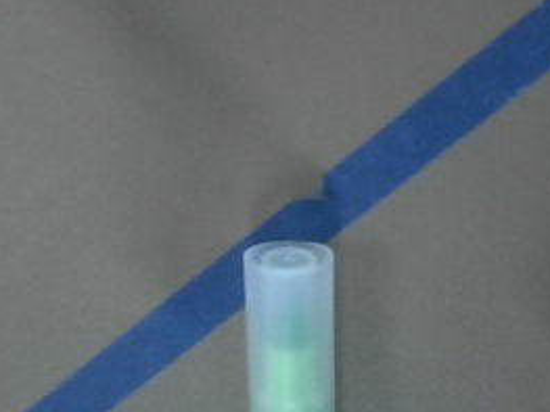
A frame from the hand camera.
Where along the depth axis is the spot at pixel (475, 231), counting from the camera? A rough figure will do.
=> About 17 cm.
Where along the depth axis is the spot at pixel (482, 264), counting from the camera? A rough figure will do.
=> About 17 cm.
Where along the depth axis is the spot at pixel (162, 51), counting from the camera? A rough figure will do.
=> About 16 cm.
Where along the depth axis is the spot at pixel (440, 404), counting from the camera? A rough figure will do.
=> About 18 cm.
Where along the depth axis is the spot at pixel (459, 270), counting from the camera? A rough figure will do.
=> About 17 cm.
Where along the depth axis is the spot at pixel (515, 28), counting from the camera? A rough figure will do.
=> About 16 cm.
Tell me the distance between the camera and the spot at pixel (438, 220). A rough figure will do.
=> About 17 cm.
